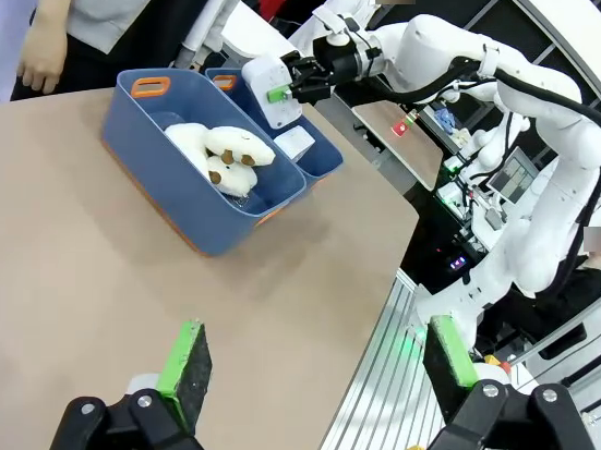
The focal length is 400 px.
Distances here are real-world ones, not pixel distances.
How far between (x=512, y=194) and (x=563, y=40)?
208.3 centimetres

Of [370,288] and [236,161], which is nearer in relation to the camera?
[236,161]

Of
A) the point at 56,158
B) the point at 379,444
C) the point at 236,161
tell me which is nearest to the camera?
the point at 56,158

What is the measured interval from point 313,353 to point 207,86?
0.447 metres

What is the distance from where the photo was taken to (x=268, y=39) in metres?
1.503

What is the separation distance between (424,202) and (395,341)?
128.1cm

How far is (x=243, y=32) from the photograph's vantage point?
4.473 ft

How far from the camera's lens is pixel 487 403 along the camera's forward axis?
89 mm

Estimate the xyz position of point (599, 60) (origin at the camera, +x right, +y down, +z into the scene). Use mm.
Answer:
(2995, -1672, 2919)

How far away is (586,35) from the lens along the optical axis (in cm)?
291.2

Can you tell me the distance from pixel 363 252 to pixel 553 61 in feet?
12.998

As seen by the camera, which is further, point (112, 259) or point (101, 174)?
point (101, 174)

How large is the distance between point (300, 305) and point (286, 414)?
0.172 meters

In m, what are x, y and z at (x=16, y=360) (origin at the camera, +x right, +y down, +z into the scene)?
(-0.242, 0.114, 0.260)

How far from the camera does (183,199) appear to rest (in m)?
0.460

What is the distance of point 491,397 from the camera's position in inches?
3.62

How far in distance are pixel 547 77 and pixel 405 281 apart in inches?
29.18

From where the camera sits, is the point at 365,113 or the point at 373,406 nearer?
the point at 373,406

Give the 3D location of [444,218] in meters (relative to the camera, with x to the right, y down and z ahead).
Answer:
(0.757, -0.034, 1.991)

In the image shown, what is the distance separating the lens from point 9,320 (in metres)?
0.276

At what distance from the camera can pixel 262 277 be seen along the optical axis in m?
0.539

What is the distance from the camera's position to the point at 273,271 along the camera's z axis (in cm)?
56.1

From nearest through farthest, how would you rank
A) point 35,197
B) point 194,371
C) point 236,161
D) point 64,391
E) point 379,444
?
1. point 194,371
2. point 64,391
3. point 35,197
4. point 236,161
5. point 379,444
